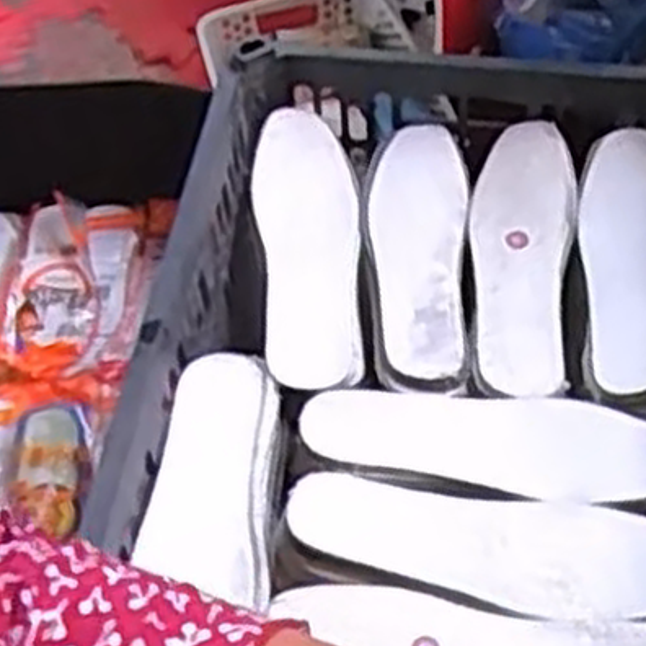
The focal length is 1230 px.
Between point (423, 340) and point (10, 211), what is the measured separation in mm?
477

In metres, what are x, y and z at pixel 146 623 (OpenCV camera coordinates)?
(-0.043, 0.074, 0.310)

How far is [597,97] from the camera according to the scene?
0.87 meters

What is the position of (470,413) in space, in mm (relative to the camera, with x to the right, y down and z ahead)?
(91, 55, 753)

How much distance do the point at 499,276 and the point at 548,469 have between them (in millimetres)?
164

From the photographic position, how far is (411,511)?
2.319ft

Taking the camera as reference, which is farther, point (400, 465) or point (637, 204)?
point (637, 204)

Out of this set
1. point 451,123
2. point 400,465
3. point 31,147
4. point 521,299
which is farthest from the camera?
point 31,147

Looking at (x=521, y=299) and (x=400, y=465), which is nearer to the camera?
(x=400, y=465)

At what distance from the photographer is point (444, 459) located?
72.8cm

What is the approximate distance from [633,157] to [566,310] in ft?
0.46

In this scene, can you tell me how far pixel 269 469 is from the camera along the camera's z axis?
74.9cm

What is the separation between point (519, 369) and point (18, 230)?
52.0cm

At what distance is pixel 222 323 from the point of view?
0.86 m

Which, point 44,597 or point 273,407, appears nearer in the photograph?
point 44,597

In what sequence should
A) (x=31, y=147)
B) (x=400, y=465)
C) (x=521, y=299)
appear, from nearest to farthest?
(x=400, y=465), (x=521, y=299), (x=31, y=147)

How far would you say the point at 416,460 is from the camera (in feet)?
2.40

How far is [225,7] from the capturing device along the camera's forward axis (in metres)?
1.24

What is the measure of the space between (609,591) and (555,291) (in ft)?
0.75

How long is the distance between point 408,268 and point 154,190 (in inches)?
13.75

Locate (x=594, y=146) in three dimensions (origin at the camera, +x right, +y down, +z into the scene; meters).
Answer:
(0.198, -0.129, 0.879)

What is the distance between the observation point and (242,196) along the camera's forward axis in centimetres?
88.2

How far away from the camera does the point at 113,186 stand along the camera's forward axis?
1.09 metres
